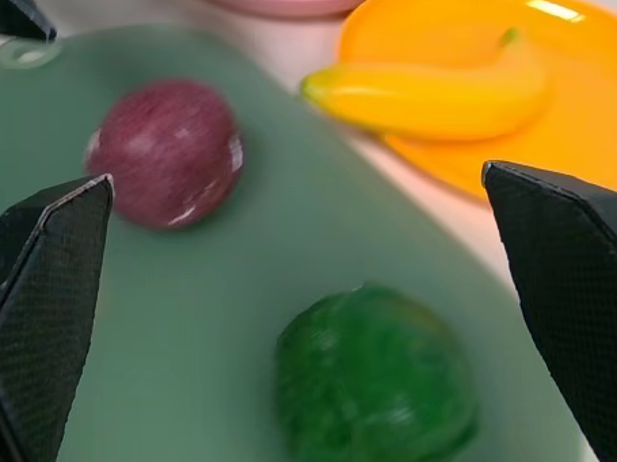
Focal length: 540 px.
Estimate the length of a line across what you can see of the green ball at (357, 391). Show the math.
Actual span ≈ 5.5 cm
Edge pixels: (277, 414), (466, 360)
Span in the image = √((466 − 277)² + (414 − 360)²) = 197 px
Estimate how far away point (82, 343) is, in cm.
8.1
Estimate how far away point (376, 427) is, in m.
0.130
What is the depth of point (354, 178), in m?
0.253
